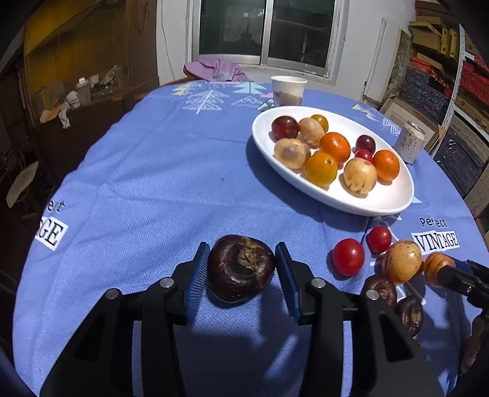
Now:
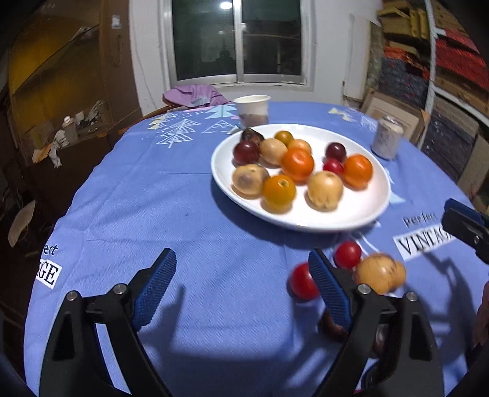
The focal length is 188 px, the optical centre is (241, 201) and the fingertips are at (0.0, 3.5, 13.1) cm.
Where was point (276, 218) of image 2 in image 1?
[321, 193]
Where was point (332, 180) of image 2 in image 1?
[369, 168]
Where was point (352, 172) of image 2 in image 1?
[382, 165]
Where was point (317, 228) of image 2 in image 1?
[357, 208]
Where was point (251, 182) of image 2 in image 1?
[296, 155]
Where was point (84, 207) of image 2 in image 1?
[100, 162]
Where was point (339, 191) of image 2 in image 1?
[374, 179]
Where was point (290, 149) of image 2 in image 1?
[328, 132]
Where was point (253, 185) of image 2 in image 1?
[297, 159]
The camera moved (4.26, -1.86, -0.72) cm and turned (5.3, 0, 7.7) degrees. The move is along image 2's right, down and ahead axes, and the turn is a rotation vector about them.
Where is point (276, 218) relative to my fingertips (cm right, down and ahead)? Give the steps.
In image 1: (321, 193)
Lens distortion: too large to triangulate
Depth ~ 16.5 cm
Right of the camera = (x - centre x) * depth / focal length = (276 - 241) * 16.5 / 188 = 3.1 cm
Down from the camera = (y - centre y) * depth / focal length = (218 - 201) * 16.5 / 188 = 1.5 cm
Offset = (right, down, depth) - fingertips = (3.1, 1.5, 16.5) - (0.0, 3.5, 13.1) = (3.1, -2.0, 3.4) cm
Between the fingers? no
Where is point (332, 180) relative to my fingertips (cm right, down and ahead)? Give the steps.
In image 1: (369, 168)
Lens distortion: too large to triangulate
Depth ~ 19.1 cm
Right of the camera ~ 10.1 cm
Down from the camera ~ -2.3 cm
Offset = (right, down, depth) - fingertips = (10.1, -2.3, 19.1) - (0.0, 3.5, 13.1) = (10.1, -5.8, 6.0) cm
Between the fingers? no
